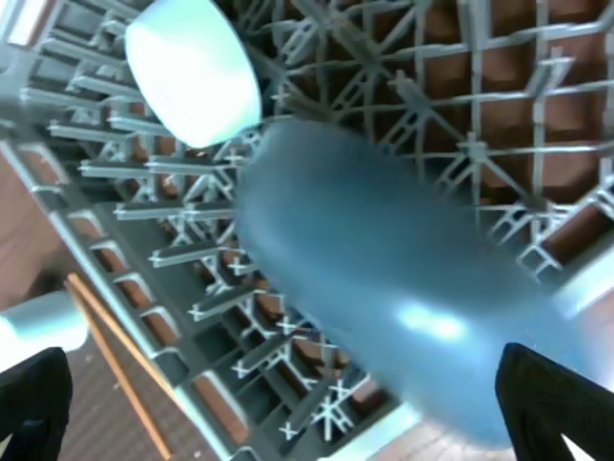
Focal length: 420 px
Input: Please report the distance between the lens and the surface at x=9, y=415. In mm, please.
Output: 69 mm
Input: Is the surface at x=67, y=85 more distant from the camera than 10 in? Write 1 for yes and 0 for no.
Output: 1
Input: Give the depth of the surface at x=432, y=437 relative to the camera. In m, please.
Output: 0.333 m
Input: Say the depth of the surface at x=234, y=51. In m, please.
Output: 0.267 m
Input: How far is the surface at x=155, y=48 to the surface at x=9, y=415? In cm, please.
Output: 25.9 cm
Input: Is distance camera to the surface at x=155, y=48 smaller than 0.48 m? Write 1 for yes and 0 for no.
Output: 1
